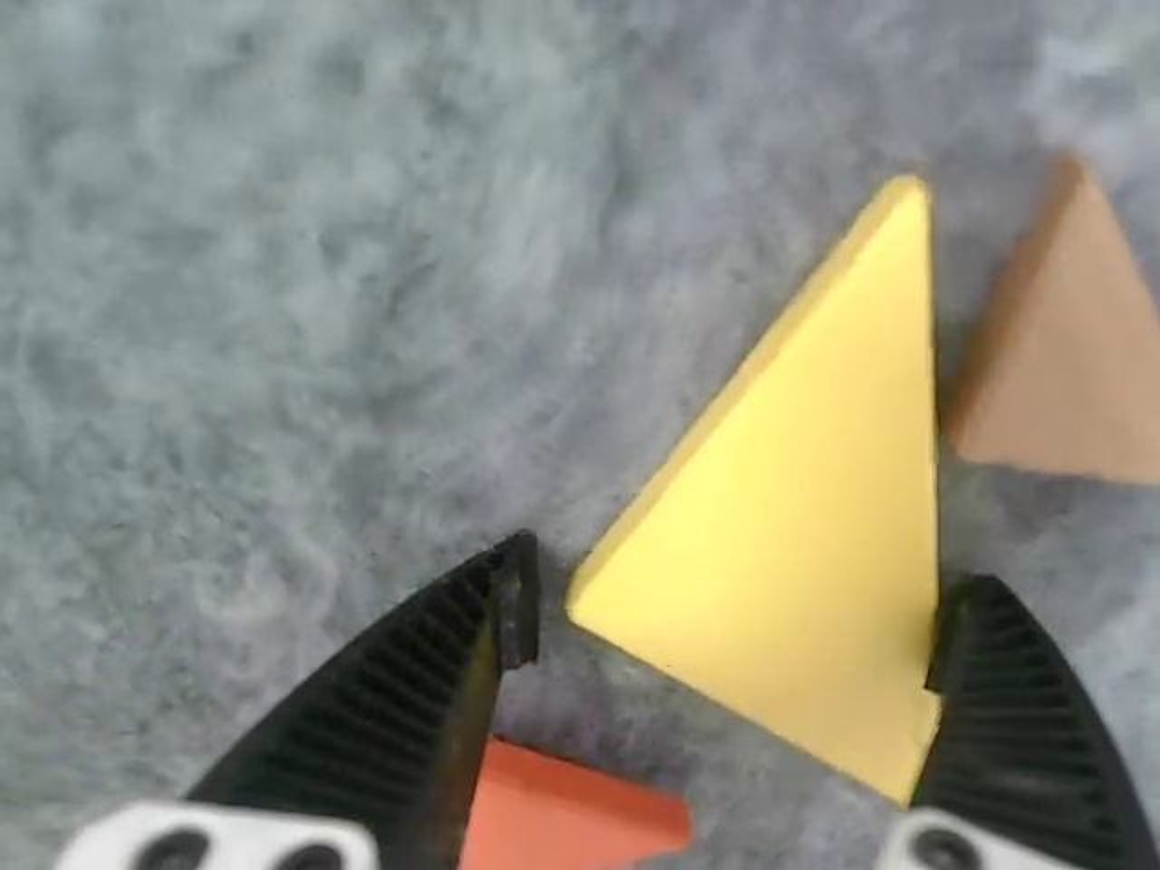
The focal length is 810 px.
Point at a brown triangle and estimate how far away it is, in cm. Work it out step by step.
Location: (1063, 363)
Opposite edges: (1051, 189), (1051, 473)
Size in the image = 473 - 189 = 284 px
True size ~ 3.4 cm
Depth = focal length * true size / size in the image = 810 * 3.4 / 284 = 9.7 cm
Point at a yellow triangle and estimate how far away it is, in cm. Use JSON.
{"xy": [796, 524], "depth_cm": 10.4}
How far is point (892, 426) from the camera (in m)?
0.099
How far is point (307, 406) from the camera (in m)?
0.106
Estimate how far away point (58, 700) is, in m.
0.129
